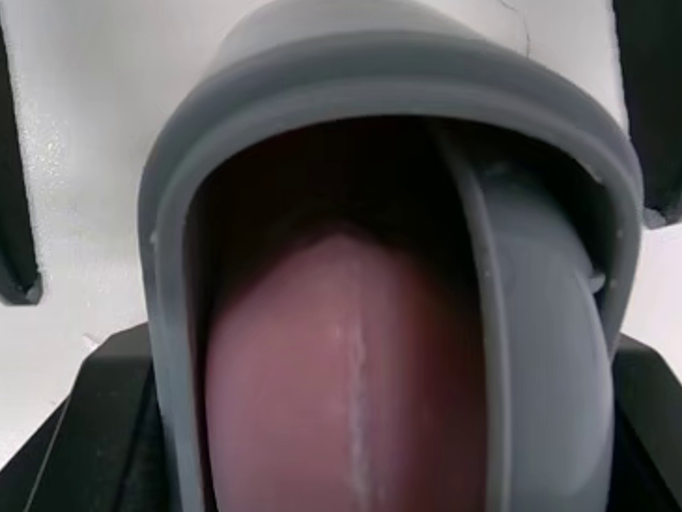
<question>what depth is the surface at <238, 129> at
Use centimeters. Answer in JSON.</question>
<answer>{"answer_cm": 5.5}</answer>
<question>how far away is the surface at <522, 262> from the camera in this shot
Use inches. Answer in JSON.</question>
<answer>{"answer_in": 2.3}</answer>
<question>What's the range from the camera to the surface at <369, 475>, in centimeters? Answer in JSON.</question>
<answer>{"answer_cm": 5.5}</answer>
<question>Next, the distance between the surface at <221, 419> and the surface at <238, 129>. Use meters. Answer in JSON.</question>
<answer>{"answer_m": 0.024}</answer>
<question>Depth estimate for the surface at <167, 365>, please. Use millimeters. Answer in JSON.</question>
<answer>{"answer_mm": 62}</answer>
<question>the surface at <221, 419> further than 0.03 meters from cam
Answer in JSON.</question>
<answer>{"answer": true}</answer>
